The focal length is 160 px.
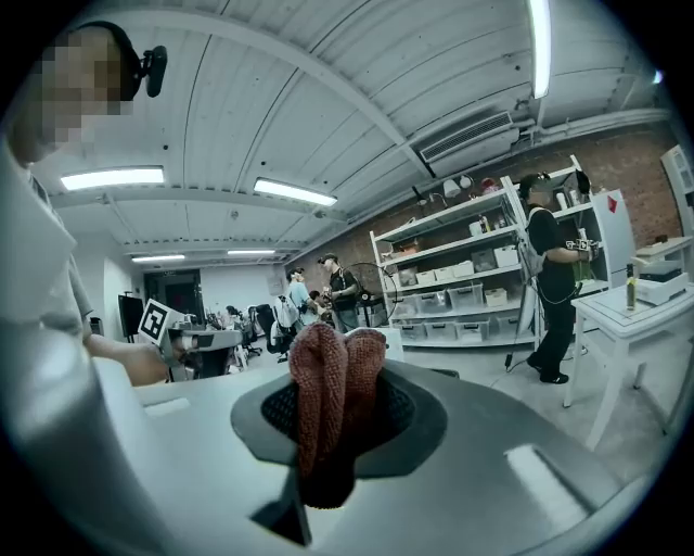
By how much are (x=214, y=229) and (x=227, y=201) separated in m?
1.40

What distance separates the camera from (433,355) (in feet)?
6.41

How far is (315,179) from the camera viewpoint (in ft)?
7.33

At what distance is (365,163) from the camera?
207.0cm

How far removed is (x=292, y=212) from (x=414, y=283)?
7.595ft

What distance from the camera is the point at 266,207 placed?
2328mm

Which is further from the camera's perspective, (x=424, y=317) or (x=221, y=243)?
(x=221, y=243)

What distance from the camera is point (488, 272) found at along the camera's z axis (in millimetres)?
1478

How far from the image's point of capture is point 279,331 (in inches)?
95.58

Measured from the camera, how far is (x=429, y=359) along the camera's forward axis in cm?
188.9

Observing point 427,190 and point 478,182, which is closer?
point 478,182

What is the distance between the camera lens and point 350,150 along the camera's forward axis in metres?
1.78

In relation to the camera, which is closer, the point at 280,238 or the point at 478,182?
the point at 478,182

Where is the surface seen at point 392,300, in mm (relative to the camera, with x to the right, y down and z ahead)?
(695, 394, 2367)

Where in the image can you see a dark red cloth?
(324, 380)

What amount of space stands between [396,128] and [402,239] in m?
1.79

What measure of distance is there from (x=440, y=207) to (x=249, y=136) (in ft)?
9.11

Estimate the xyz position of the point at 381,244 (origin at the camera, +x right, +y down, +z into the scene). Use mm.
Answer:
(700, -570, 3131)
